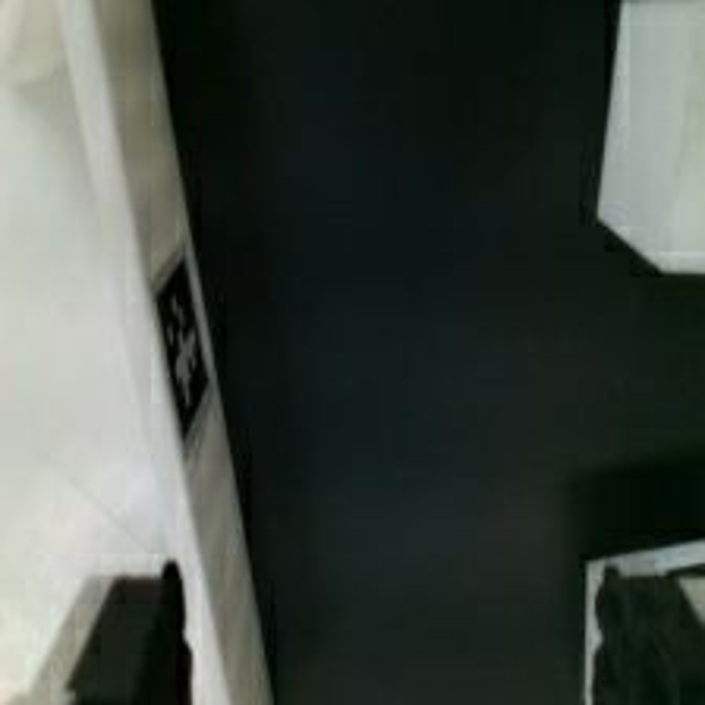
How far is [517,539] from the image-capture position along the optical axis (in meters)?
0.152

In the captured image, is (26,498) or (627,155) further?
(26,498)

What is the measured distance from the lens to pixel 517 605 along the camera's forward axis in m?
0.156

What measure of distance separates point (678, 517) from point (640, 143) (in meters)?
0.074

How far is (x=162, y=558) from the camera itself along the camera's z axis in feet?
0.483

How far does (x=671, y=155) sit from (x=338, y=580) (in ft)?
0.350

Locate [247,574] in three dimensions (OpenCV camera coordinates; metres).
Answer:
(-0.033, 0.038, 0.148)

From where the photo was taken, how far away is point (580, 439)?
146 mm

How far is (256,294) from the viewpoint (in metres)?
0.134

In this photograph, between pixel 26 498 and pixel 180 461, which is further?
pixel 26 498

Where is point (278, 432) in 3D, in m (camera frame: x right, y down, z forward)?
(-0.023, 0.014, 0.142)

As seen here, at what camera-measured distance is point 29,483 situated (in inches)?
5.57

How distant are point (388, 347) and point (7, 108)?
3.97 inches

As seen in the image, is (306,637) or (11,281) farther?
(306,637)

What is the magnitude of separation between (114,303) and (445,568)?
103 mm

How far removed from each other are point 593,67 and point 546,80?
0.012m

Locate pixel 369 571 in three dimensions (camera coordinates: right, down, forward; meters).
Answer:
(0.004, 0.039, 0.152)

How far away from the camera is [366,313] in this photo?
0.446ft

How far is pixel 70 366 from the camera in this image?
0.442 feet

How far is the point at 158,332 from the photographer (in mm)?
107
